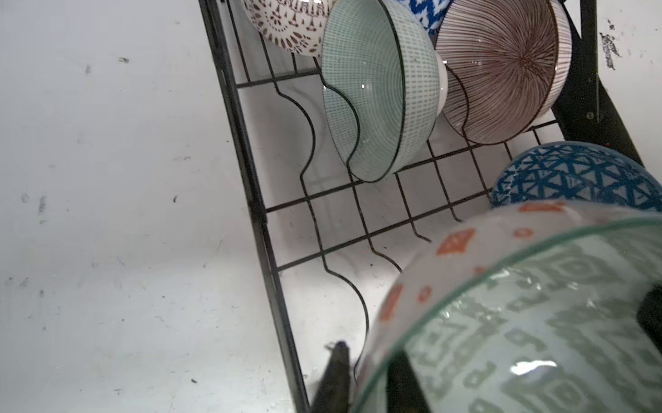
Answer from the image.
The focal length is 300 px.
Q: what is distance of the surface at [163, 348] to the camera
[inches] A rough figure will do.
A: ~9 in
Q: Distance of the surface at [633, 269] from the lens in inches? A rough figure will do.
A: ~4 in
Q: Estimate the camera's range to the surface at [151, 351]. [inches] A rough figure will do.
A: ~9 in
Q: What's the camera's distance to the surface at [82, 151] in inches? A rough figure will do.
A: ~9 in
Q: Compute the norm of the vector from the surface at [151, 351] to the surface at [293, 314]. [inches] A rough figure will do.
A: ~3 in
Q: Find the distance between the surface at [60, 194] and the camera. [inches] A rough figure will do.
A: ~9 in
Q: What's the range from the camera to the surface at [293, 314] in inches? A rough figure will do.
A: ~9 in
